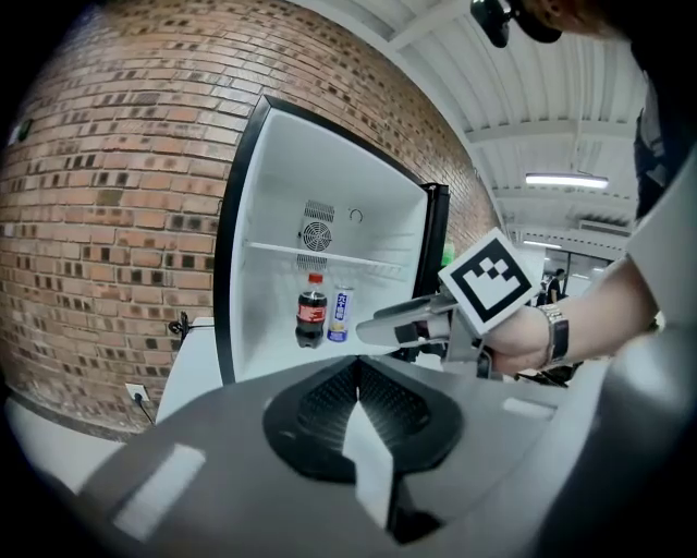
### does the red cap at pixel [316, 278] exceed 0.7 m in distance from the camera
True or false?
false

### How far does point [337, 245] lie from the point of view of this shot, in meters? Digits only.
0.485

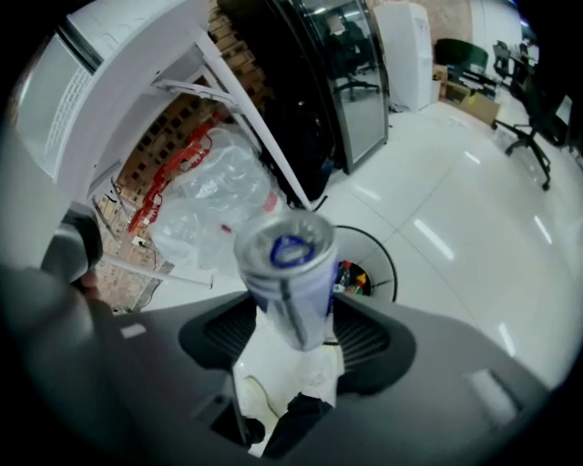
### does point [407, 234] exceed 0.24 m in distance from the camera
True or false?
true

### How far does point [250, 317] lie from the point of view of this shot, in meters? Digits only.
0.086

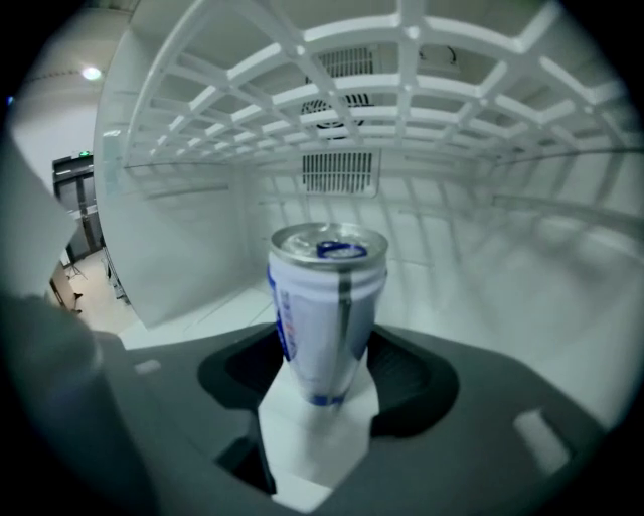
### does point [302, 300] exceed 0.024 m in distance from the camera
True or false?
true

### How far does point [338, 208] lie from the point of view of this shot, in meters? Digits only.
0.187

